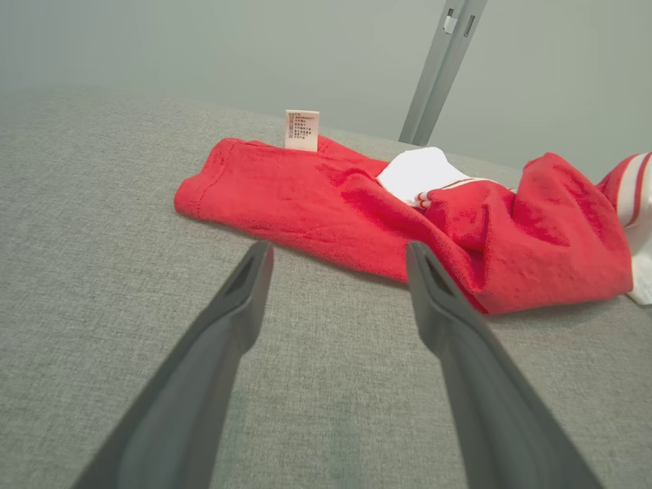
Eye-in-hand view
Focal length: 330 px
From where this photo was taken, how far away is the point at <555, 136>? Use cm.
Approximately 69.7 cm.

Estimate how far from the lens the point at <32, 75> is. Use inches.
Approximately 25.1 in.

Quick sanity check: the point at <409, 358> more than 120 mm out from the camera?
Yes.

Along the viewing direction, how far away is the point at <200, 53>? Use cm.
Approximately 61.0 cm.

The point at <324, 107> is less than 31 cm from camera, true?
No.

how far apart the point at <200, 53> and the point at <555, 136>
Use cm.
Approximately 75.5 cm.

